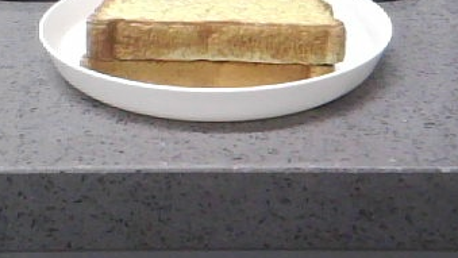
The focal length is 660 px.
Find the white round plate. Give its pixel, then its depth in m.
(68, 23), 0.378 m
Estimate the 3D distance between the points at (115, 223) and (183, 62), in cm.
7.7
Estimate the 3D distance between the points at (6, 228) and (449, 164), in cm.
17.9
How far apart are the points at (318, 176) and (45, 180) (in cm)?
10.7
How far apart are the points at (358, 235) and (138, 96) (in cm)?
10.7
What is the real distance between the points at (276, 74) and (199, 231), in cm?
7.8
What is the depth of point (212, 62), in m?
0.299
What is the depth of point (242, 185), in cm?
26.1
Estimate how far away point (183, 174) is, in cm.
26.1
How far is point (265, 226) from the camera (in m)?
0.269
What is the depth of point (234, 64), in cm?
29.9
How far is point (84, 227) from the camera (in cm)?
26.9
